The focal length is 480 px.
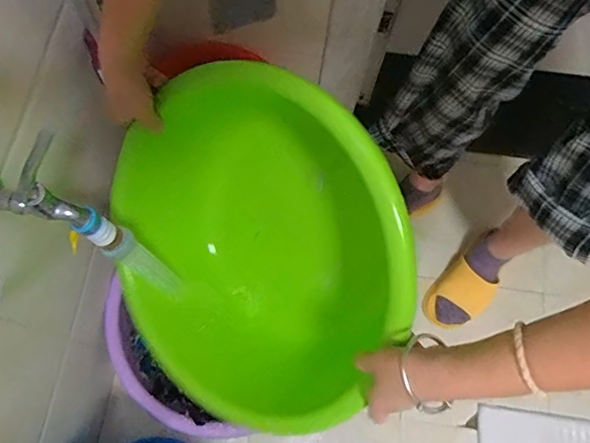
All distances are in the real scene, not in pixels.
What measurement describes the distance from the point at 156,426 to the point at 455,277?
694 mm

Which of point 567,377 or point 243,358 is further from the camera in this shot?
point 243,358

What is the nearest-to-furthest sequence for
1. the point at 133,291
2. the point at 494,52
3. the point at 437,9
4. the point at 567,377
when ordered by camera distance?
1. the point at 567,377
2. the point at 494,52
3. the point at 133,291
4. the point at 437,9

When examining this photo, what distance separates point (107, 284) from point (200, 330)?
0.793ft

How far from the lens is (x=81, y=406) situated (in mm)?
831

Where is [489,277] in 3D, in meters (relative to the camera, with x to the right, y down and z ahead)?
(0.404, 0.117, 1.034)

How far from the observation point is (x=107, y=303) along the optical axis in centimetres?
84.4

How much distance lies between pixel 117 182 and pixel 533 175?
61.2cm

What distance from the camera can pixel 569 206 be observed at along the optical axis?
695 mm

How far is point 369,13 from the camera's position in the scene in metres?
0.772

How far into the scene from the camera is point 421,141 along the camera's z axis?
85.3cm

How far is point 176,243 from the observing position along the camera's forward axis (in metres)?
0.731

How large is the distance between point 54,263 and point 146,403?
0.324 metres

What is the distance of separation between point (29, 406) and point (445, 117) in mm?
749

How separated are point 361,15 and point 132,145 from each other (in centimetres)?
41.5

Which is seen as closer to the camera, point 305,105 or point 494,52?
point 305,105

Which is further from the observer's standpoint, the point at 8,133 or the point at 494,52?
the point at 494,52

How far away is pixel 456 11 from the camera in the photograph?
2.066ft

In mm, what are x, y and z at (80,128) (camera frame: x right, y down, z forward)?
(-303, -131, 661)

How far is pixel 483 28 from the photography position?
601 millimetres

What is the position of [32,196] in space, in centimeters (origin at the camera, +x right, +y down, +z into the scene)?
(-24.8, -2.3, 44.0)

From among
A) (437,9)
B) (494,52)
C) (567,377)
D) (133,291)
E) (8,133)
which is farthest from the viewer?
(437,9)

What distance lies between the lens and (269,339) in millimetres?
745
